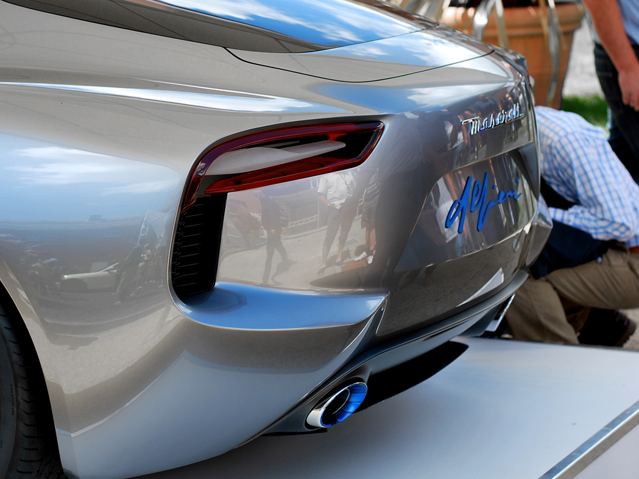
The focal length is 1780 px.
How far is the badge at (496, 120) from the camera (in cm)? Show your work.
Endpoints: (462, 124), (521, 105)
Physical size ≈ 13.2 cm
Size in the image = √((521 - 462)² + (124 - 105)²) = 62 px
Depth = focal length · physical size / size in the image = 1780 · 13.2 / 62 = 379.0 cm
